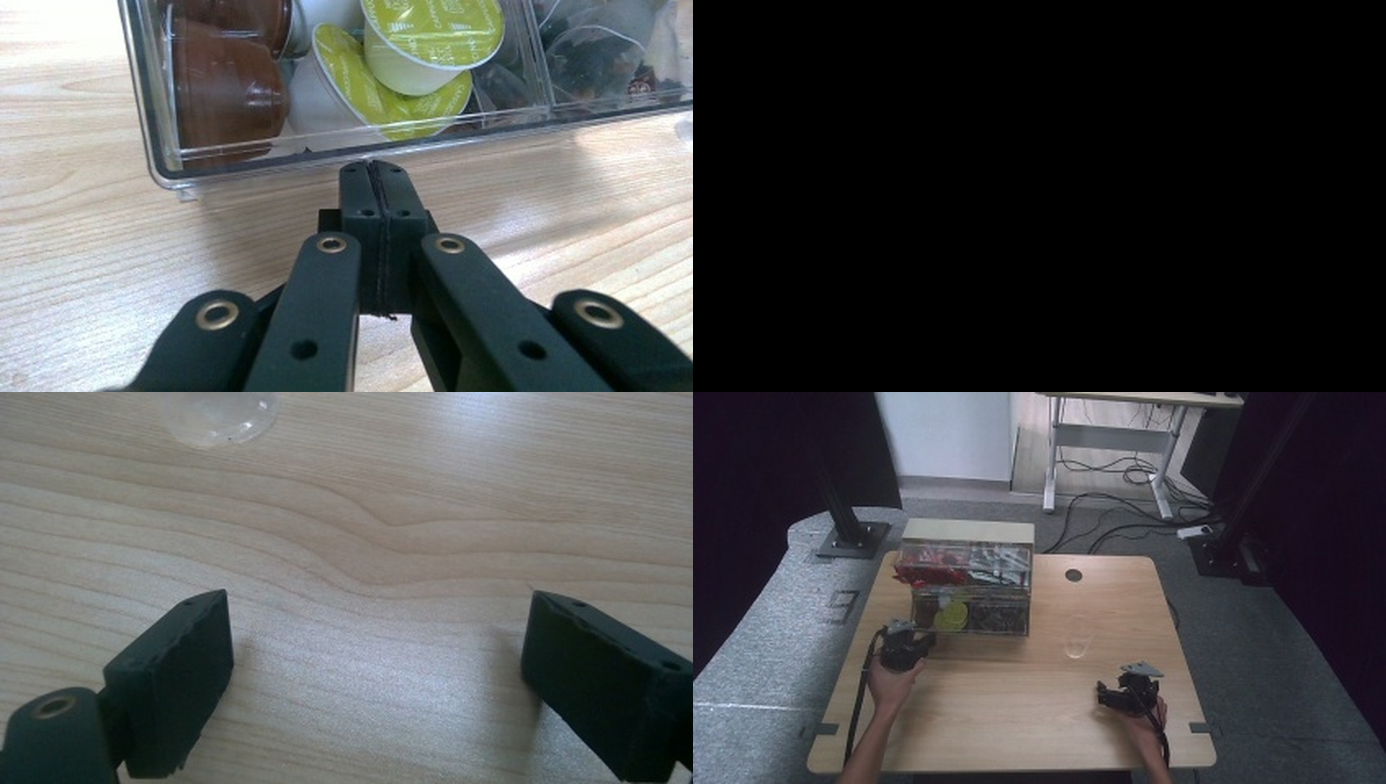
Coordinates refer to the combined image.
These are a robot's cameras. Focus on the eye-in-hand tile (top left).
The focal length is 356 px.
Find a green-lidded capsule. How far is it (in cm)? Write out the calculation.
Position in the image: (428, 31)
Edges: (365, 48), (495, 48)
Size in the image = 495 - 365 = 130 px
Real size ≈ 4.5 cm
Depth = focal length × real size / size in the image = 356 × 4.5 / 130 = 12.3 cm
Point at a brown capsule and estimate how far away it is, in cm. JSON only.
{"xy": [224, 91], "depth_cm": 10.2}
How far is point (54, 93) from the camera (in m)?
0.19
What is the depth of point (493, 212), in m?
0.20
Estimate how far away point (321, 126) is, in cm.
11.7
